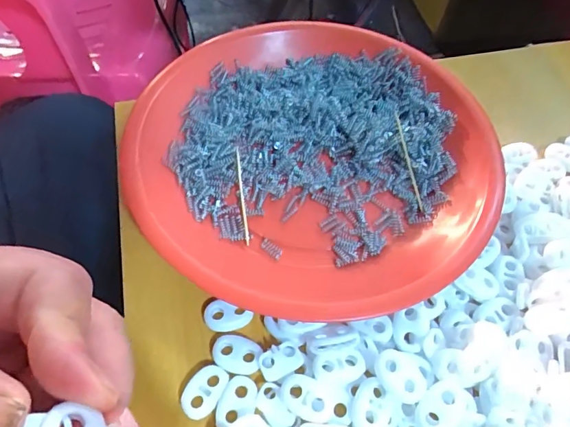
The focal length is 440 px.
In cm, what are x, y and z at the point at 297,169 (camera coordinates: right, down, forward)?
(0.7, -2.4, 24.2)

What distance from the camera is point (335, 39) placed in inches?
10.90

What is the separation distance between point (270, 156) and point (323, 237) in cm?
5.7

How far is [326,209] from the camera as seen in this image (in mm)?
230

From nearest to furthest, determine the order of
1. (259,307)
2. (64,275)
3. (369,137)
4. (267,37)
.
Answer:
(64,275) < (259,307) < (369,137) < (267,37)

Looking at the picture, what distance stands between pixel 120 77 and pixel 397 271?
21.76 inches

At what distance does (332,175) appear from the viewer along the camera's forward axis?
0.794ft

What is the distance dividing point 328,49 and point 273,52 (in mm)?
35

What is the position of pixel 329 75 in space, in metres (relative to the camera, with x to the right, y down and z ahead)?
(0.028, -0.087, 0.274)

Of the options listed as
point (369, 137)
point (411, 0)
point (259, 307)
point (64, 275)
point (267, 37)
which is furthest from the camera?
point (411, 0)

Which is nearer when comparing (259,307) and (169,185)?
(259,307)

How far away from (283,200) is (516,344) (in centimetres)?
12.6

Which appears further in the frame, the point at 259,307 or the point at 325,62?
the point at 325,62

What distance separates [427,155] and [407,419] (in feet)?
0.454

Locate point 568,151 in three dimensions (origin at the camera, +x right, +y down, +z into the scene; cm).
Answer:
(16.8, -3.7, 25.8)

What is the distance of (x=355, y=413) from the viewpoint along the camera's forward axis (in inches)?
6.90

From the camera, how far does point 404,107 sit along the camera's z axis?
259mm

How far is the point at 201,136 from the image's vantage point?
246mm

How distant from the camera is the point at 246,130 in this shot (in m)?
0.252

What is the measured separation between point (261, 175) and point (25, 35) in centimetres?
44.7

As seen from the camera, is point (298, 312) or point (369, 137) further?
point (369, 137)

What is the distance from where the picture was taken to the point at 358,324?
190 mm

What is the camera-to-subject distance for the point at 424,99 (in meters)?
0.257
